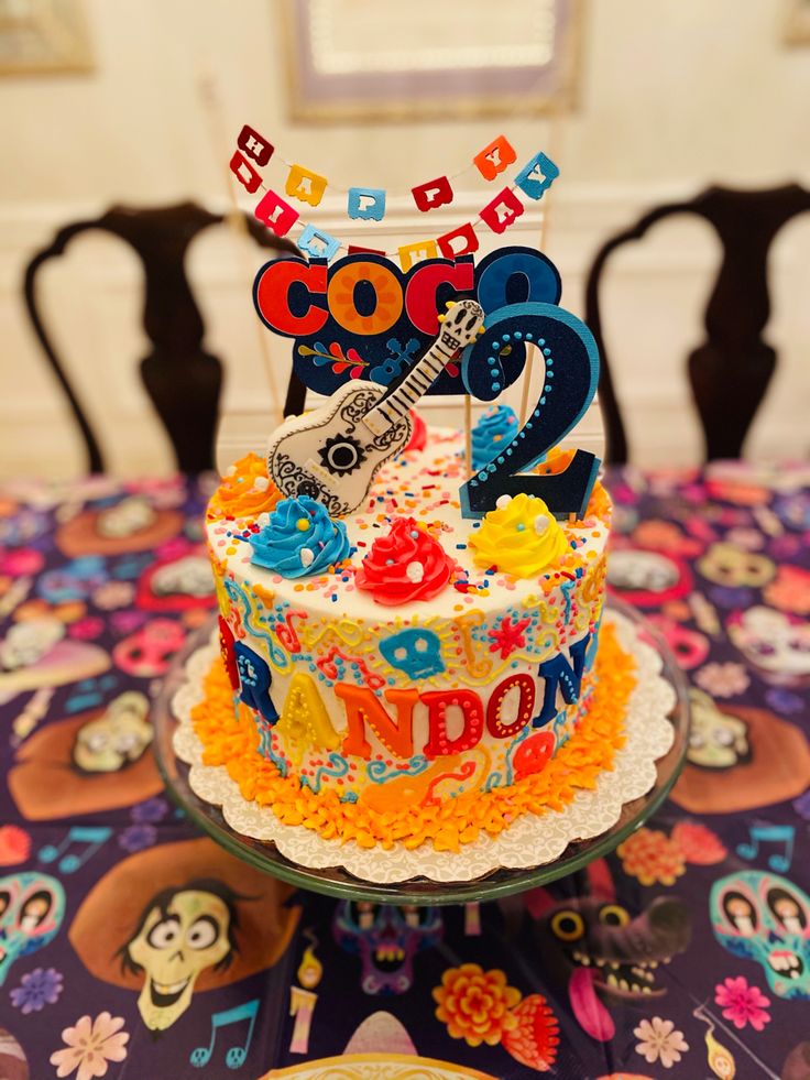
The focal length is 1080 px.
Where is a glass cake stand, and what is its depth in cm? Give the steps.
Position in the image: (417, 884)
Edge pixels: (184, 809), (668, 792)
Apparent span = √((668 - 184)² + (809 - 792)²) = 484 px
Real span ≈ 25.6 cm
Distance from the camera = focal length · real span / apparent span = 1080 · 25.6 / 484 = 57.1 cm
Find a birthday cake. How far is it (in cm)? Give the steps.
Position in the image: (413, 558)
Edge pixels: (407, 844), (429, 244)
Apparent span = √((429 - 407)² + (844 - 244)²) = 600 px
Real span ≈ 32.2 cm
Distance from the camera = focal length · real span / apparent span = 1080 · 32.2 / 600 = 58.0 cm
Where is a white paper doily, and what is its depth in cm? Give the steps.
Position in the image: (480, 852)
Edge pixels: (203, 799), (652, 773)
Apparent span = √((652 - 203)² + (799 - 773)²) = 450 px
Real span ≈ 24.4 cm
Distance from the camera = focal length · real span / apparent span = 1080 · 24.4 / 450 = 58.6 cm
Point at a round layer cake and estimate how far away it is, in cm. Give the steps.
Position in the image: (404, 636)
Edge pixels: (222, 626), (595, 650)
Apparent span = √((595 - 222)² + (650 - 626)²) = 374 px
Real span ≈ 19.8 cm
Distance from the camera = focal length · real span / apparent span = 1080 · 19.8 / 374 = 57.2 cm
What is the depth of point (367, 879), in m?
0.554
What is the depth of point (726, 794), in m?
0.681
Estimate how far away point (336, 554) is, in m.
0.575
